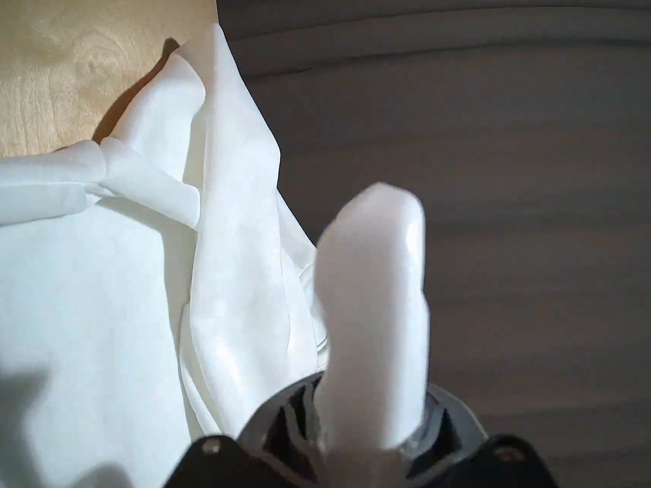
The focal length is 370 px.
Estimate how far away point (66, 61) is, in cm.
17.4
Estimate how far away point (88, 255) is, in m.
0.187
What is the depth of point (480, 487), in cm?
6.9
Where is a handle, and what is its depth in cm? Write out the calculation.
Pixel: (376, 343)
Edge pixels: (320, 380), (427, 384)
Span in pixels = √((427 - 320)² + (384 - 380)²) = 107 px
Actual span ≈ 2.7 cm
Distance = focal length × actual span / span in pixels = 370 × 2.7 / 107 = 9.3 cm
